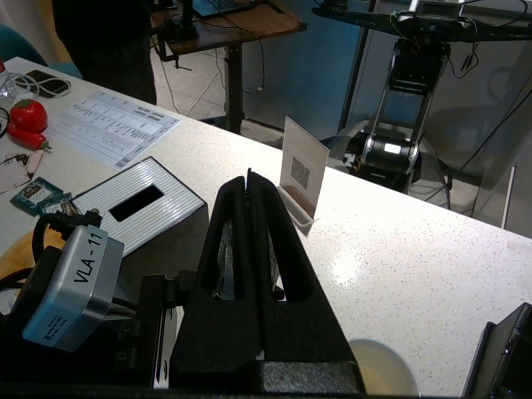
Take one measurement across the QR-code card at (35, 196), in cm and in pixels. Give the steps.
True size ≈ 7.4 cm
Edge pixels: (22, 209), (50, 183)
Size in the image = √((50 - 22)² + (209 - 183)²) = 38 px
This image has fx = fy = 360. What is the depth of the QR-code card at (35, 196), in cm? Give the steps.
Depth = focal length · true size / size in the image = 360 · 7.4 / 38 = 70.1 cm
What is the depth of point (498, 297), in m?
0.498
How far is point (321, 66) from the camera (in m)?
1.703
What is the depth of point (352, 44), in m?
1.555
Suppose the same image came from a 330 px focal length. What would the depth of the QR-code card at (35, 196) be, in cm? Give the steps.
Depth = focal length · true size / size in the image = 330 · 7.4 / 38 = 64.3 cm
